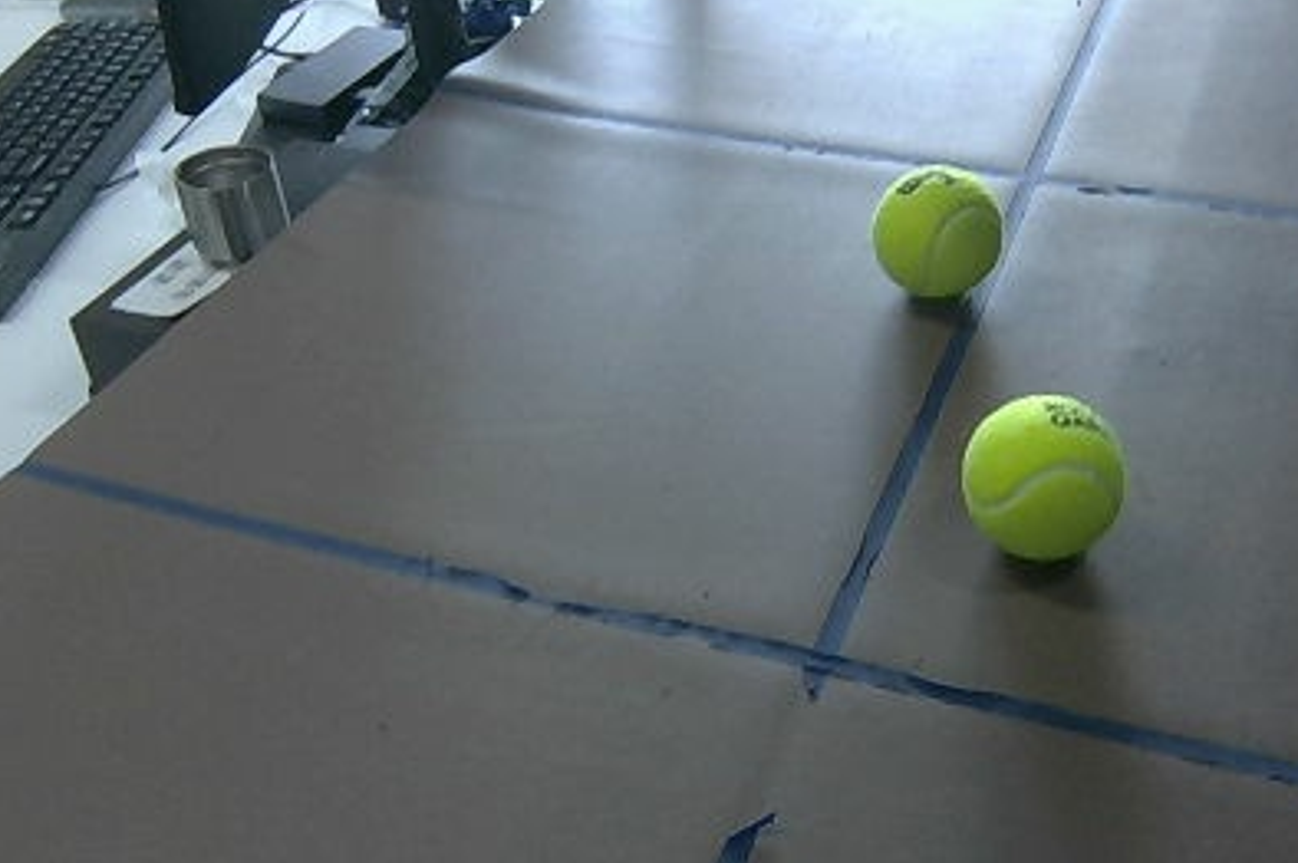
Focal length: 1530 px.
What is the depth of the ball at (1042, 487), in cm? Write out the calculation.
Actual size: about 6.8 cm
Endpoints: (1042, 396), (1042, 561)
Size in the image = 561 - 396 = 165 px
Distance from the camera = focal length * actual size / size in the image = 1530 * 6.8 / 165 = 63.1 cm
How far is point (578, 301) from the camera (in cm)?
81.8
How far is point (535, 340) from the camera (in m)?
0.789
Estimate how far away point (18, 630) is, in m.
0.631
